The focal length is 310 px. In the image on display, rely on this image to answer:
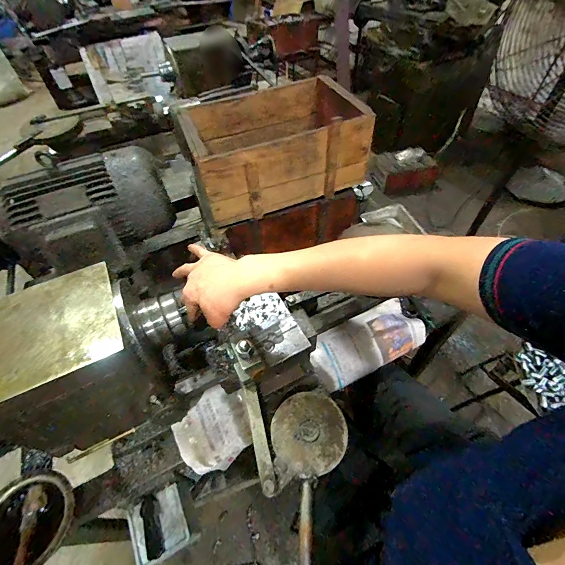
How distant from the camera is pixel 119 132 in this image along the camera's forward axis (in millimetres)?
1167

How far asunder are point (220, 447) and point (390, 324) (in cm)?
41.7

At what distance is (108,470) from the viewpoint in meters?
0.549

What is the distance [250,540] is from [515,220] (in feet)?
7.011

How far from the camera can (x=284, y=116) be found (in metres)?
0.754

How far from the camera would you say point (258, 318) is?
48.6 cm

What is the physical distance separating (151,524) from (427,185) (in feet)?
7.772

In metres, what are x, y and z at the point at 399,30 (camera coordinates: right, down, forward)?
(0.811, -1.753, 2.150)

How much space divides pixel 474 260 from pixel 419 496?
0.355 metres

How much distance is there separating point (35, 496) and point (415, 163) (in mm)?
2391

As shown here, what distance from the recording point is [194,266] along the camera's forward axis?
1.425 feet

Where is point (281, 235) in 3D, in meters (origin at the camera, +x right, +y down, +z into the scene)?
(-0.001, -0.114, 0.748)

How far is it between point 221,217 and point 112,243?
0.221 meters

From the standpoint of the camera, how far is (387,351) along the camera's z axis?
0.648m

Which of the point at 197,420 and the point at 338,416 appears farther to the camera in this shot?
the point at 197,420

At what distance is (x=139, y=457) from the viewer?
0.555 m

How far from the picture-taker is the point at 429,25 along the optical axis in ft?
5.905

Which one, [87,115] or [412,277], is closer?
[412,277]

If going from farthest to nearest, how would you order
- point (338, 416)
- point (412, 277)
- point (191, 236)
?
1. point (191, 236)
2. point (338, 416)
3. point (412, 277)

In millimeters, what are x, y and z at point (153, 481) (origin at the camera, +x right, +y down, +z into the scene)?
(-227, 350, 545)

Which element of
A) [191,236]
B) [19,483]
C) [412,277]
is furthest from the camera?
[191,236]

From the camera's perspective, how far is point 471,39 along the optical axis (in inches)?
66.68

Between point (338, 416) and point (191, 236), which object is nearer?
point (338, 416)
